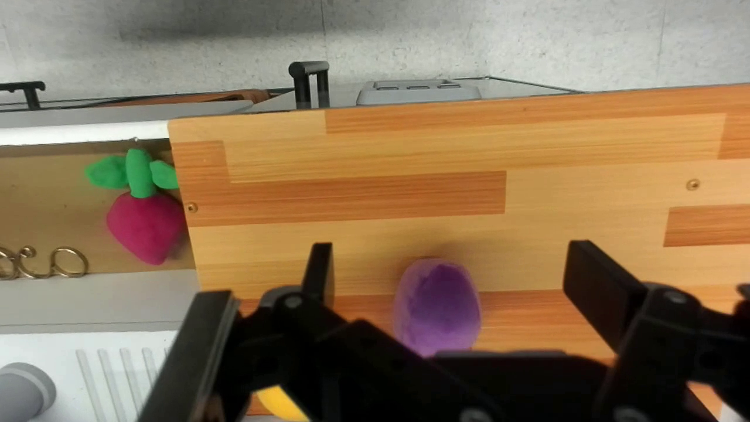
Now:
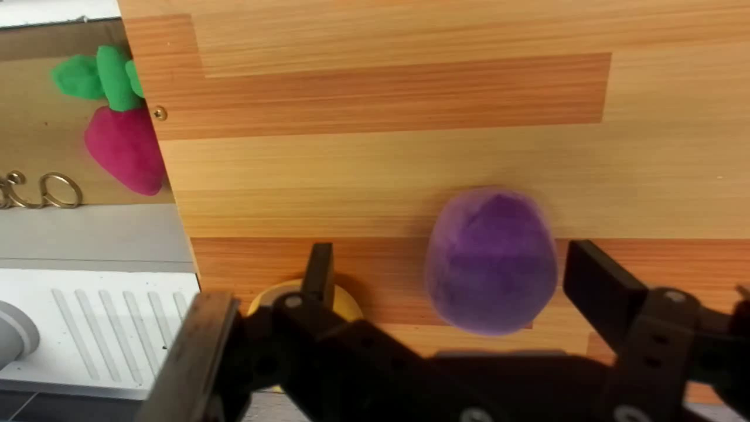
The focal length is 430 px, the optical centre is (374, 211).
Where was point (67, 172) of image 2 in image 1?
[77, 246]
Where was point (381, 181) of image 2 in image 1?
[358, 254]
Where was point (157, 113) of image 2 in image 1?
[190, 208]
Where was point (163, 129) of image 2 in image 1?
[194, 219]
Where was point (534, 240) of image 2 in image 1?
[464, 295]
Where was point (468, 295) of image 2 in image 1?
[423, 335]
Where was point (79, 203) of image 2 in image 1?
[85, 272]
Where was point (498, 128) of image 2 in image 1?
[438, 217]
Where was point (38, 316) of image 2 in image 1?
[57, 375]
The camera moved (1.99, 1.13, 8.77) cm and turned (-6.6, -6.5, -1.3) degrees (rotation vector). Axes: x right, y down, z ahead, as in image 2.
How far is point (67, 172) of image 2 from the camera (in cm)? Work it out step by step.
Match in image 1: (77, 246)
Lens distortion: small
With the camera's turn undone = (77, 246) rotated by (6.6, 6.5, 1.3) degrees = (144, 190)
Parallax in x = 144 − 67 = 77 px
Pixels from centre = 144 − 374 = -230 px
Depth = (focal length × move right − pixels from centre × move ahead) / parallax = (430 × 1.99 − (-230) × 8.77) / 77 = (855.7 − (-2017.1)) / 77 = 2872.8 / 77 = 37.3 cm
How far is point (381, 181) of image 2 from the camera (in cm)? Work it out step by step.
Match in image 1: (358, 254)
Lens distortion: small
With the camera's turn undone = (358, 254) rotated by (6.6, 6.5, 1.3) degrees = (406, 204)
Parallax in x = 406 − 381 = 25 px
Pixels from centre = 406 − 374 = 32 px
Depth = (focal length × move right − pixels from centre × move ahead) / parallax = (430 × 1.99 − 32 × 8.77) / 25 = (855.7 − 280.64) / 25 = 575.06 / 25 = 23.0 cm
